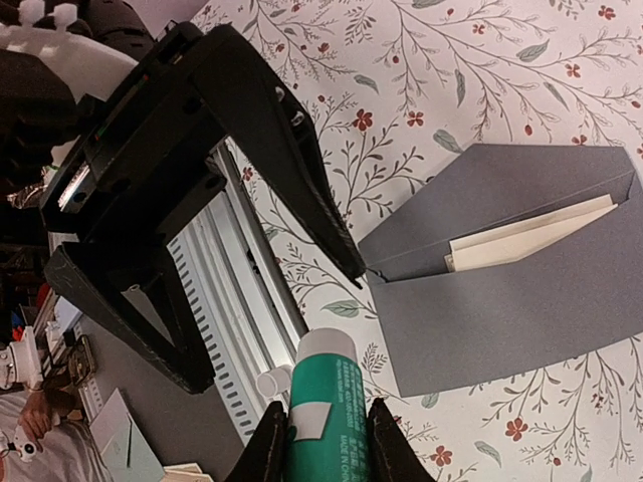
Query: How far back from the spot at pixel [421, 139] is the spot at pixel [250, 260] along the optical axis? [meters] Answer in JSON.
Result: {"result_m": 0.077}
Query: farther from camera: the spot at pixel [158, 417] or the spot at pixel [266, 144]? Answer in JSON.
Result: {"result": "spot at pixel [158, 417]"}
Query: When you look at this picture and think about how far things are from the camera, which would you say is nearer, the spot at pixel [230, 112] or the spot at pixel [449, 55]? Answer in JSON.
Result: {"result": "spot at pixel [230, 112]"}
